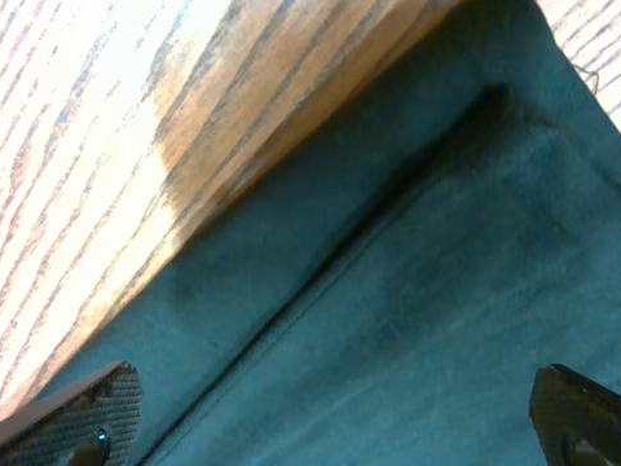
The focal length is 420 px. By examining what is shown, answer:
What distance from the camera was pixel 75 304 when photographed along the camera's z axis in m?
0.179

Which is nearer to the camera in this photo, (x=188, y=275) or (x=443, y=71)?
(x=443, y=71)

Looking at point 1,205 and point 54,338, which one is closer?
point 1,205

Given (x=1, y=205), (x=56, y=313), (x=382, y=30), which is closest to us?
(x=382, y=30)

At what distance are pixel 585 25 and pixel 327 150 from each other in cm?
8.3

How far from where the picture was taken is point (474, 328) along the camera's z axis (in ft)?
0.562

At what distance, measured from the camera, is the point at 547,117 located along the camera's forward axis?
0.417 feet

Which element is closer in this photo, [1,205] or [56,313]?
[1,205]

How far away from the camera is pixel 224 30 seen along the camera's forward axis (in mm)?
123

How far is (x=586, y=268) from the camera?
0.154m

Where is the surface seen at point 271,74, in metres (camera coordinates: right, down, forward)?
(-0.012, -0.048, 0.128)

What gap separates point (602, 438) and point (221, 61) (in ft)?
0.425

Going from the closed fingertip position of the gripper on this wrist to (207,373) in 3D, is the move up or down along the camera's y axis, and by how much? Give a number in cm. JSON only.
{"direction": "down", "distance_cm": 2.9}

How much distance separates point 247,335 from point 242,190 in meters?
0.067

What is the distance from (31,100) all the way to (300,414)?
169 millimetres

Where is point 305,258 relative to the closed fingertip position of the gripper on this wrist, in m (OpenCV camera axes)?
(-0.007, -0.025, 0.064)

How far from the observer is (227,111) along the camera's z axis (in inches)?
5.29

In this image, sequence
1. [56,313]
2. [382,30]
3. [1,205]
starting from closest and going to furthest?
1. [382,30]
2. [1,205]
3. [56,313]

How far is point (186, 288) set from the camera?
0.556 feet

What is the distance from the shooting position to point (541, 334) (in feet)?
0.561

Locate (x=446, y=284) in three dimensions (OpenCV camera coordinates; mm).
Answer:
(54, 20, 161)

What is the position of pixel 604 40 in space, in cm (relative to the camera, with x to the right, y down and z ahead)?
(8.6, -5.6, 11.6)

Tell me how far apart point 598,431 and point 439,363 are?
115mm

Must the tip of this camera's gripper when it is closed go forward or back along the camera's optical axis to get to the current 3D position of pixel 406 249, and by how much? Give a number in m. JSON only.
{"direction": "forward", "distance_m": 0.059}

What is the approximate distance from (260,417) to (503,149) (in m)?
0.163

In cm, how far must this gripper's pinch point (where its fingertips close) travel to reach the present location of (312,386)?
10.5

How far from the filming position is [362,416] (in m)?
0.202
